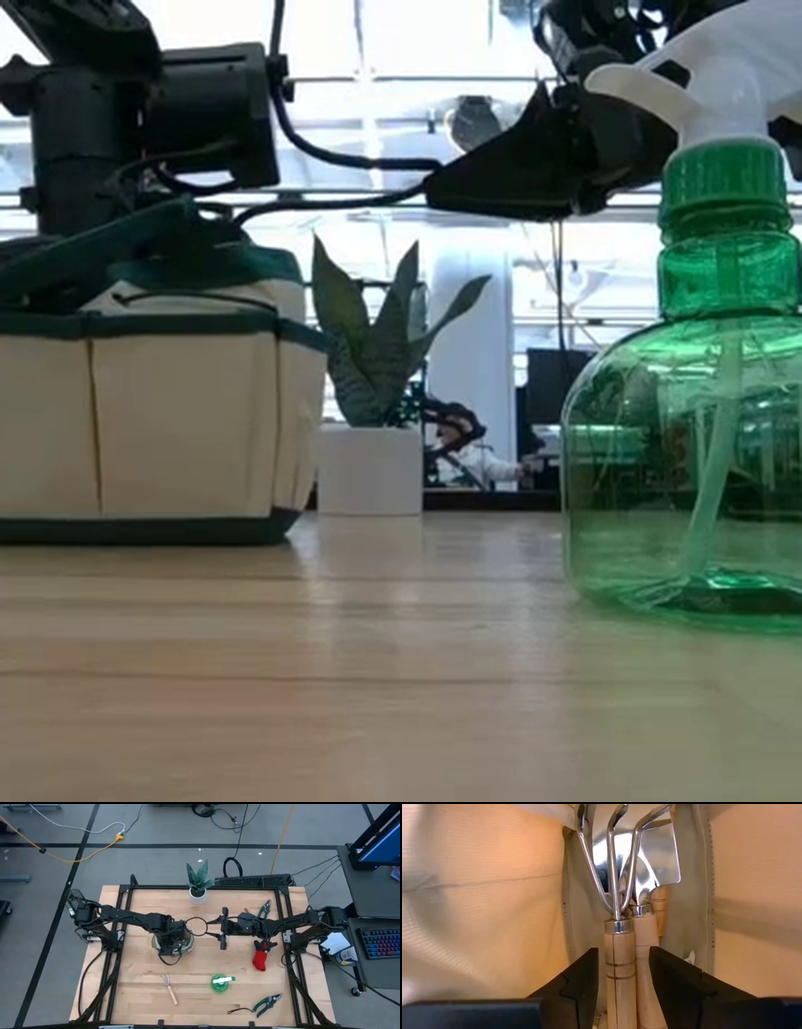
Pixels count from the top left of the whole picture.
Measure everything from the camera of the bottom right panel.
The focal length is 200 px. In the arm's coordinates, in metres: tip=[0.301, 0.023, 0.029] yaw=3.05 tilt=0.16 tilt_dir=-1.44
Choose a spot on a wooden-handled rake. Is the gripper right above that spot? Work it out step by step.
Wooden-handled rake: at (618, 929)
Where the gripper would land: (622, 953)
Offset right in the image ≈ -0.002 m
Offset up in the image ≈ 0.016 m
Image right, in the arm's axes = (cos(yaw), sin(yaw)) = (cos(3.05), sin(3.05)) = (-0.996, 0.091)
Image up, in the arm's axes = (-sin(yaw), cos(yaw)) = (-0.091, -0.996)
Move = offset right × image right + offset up × image up = -0.002 × (-0.996, 0.091) + 0.016 × (-0.091, -0.996) = (0.001, -0.016) m
Target = tip + move = (0.301, 0.023) + (0.001, -0.016) = (0.302, 0.007) m
Distance to move = √(0.001² + (-0.016)²) = 0.016 m
Lined up (within 0.02 m)? 0.016 < 0.02, so yes
